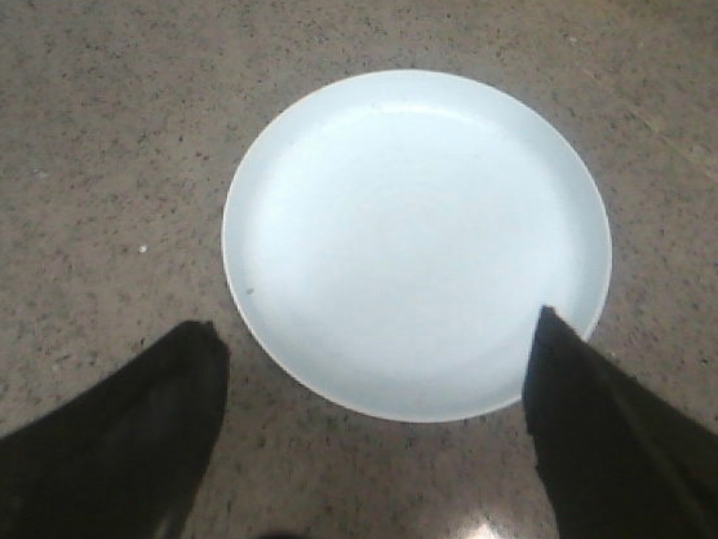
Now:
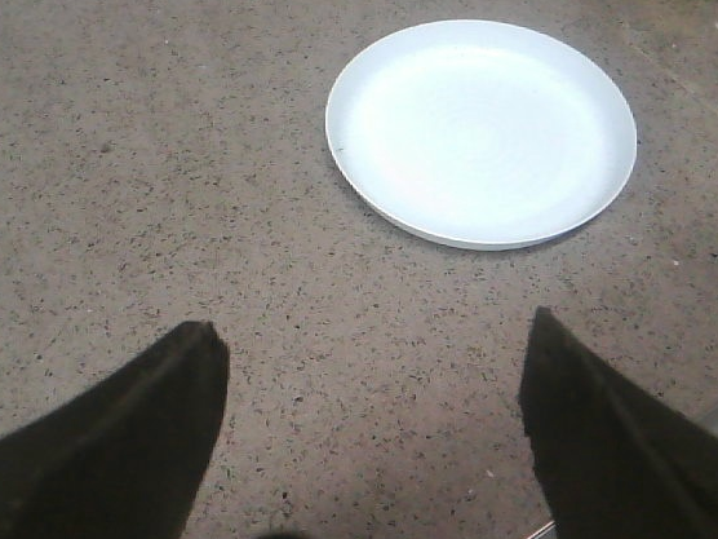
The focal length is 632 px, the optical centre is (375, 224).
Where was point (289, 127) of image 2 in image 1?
[176, 256]
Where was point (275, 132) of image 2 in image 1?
[159, 268]
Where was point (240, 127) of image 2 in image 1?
[110, 267]
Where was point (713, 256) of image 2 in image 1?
[704, 363]
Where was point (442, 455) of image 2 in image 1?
out of view
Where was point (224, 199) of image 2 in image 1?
hidden
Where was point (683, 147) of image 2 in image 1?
[656, 214]
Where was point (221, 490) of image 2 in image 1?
out of view
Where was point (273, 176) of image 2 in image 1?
hidden
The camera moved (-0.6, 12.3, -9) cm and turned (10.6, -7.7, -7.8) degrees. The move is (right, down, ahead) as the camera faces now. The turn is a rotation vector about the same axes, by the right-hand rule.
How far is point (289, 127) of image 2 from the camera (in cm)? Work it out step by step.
In image 1: (176, 256)
Lens distortion: small
Corrected for the turn = (176, 256) rotated by (-10.6, 7.7, 7.8) degrees = (252, 351)
Disparity in y = 351 - 127 = 224 px
Pixels from centre = 351 - 224 = 127 px
Depth = (focal length * move down - pixels from centre * move ahead) / disparity = (632 * 12.3 - 127 * (-9)) / 224 = (7773.6 - (-1143)) / 224 = 8916.6 / 224 = 39.8 cm
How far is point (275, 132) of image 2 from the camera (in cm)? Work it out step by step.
In image 1: (159, 268)
Lens distortion: small
Corrected for the turn = (159, 268) rotated by (-10.6, 7.7, 7.8) degrees = (234, 360)
Disparity in y = 360 - 132 = 228 px
Pixels from centre = 360 - 224 = 136 px
Depth = (focal length * move down - pixels from centre * move ahead) / disparity = (632 * 12.3 - 136 * (-9)) / 228 = (7773.6 - (-1224)) / 228 = 8997.6 / 228 = 39.5 cm
